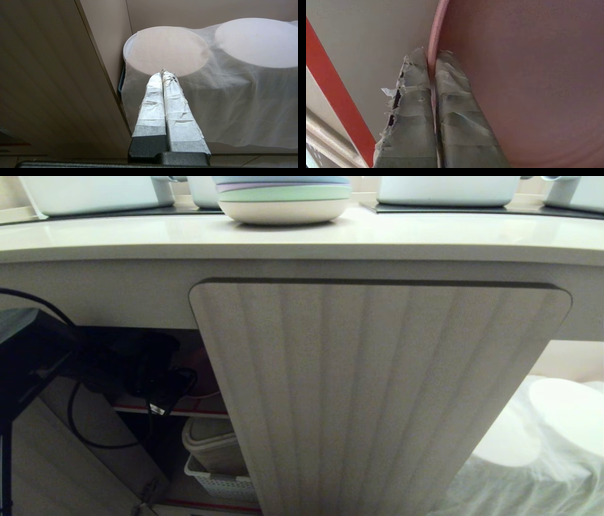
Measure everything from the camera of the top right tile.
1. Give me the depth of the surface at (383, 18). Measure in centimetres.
12 centimetres
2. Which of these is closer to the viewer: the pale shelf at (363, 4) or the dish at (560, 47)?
The pale shelf
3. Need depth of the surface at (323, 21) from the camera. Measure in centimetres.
10 centimetres
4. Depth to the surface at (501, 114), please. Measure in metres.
0.17 metres
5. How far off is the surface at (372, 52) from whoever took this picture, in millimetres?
120 millimetres
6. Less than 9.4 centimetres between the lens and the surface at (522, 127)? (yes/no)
No
